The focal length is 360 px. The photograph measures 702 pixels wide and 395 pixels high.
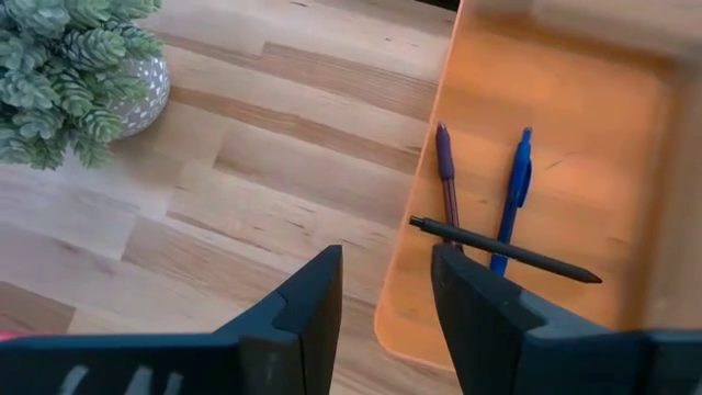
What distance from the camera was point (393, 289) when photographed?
0.880 ft

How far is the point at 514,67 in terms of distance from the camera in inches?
11.20

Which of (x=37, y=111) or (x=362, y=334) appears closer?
(x=37, y=111)

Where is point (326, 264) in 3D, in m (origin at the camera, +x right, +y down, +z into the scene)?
(-0.008, 0.016, 0.087)

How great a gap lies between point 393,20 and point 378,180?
0.445 feet

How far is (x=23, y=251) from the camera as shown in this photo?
280 mm

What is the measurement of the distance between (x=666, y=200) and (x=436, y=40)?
0.212m

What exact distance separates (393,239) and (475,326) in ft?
0.646

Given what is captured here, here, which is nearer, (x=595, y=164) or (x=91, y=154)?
(x=91, y=154)

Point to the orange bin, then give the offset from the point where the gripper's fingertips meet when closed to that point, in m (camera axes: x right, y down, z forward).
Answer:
(614, 165), offset (0.188, -0.045, 0.164)

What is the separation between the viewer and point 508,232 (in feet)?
0.873

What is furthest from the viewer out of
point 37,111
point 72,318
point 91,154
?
point 72,318

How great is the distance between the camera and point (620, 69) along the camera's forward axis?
0.279 m

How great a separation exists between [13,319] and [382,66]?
1.151 feet

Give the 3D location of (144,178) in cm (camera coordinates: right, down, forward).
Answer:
(-17.3, -1.7, 28.5)

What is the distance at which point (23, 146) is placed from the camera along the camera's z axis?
7.50 inches

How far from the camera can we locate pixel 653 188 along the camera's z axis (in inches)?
10.59

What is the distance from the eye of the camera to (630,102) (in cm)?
27.8
